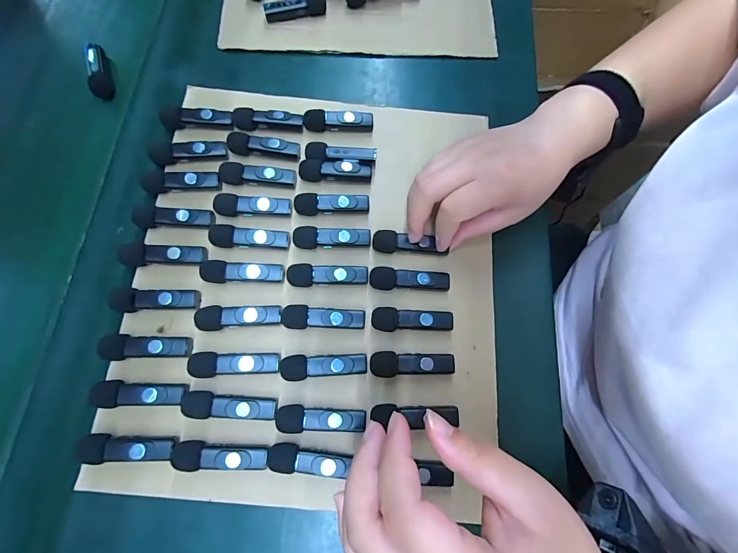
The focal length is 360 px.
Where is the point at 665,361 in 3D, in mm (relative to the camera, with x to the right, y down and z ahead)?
(178, 51, 216)

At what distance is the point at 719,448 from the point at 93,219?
1.521 ft

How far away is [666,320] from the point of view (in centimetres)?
22.0

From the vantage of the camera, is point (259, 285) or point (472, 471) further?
point (259, 285)

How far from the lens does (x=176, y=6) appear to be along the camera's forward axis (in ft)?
1.33

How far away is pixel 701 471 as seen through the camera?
187 mm

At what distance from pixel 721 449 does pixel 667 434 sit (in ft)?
0.09

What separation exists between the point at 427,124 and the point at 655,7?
27.91 inches

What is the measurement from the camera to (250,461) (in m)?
0.25

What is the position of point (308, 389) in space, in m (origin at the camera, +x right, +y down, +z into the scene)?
(-0.046, 0.087, 0.275)

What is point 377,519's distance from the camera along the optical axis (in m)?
0.15

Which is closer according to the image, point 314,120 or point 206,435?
point 206,435

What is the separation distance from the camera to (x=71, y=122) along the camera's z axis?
0.36 m

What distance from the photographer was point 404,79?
0.37 m

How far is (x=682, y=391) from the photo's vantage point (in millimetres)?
205

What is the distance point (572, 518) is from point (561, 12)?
89.3cm

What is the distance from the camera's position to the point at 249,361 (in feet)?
0.87

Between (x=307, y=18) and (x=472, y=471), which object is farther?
(x=307, y=18)

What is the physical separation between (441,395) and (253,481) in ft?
0.48

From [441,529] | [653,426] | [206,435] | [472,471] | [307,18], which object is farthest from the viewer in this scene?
[307,18]

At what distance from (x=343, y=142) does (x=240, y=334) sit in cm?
20.2

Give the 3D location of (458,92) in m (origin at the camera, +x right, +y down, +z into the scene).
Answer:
(0.092, -0.188, 0.367)

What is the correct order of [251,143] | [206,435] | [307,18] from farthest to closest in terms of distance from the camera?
[307,18], [251,143], [206,435]
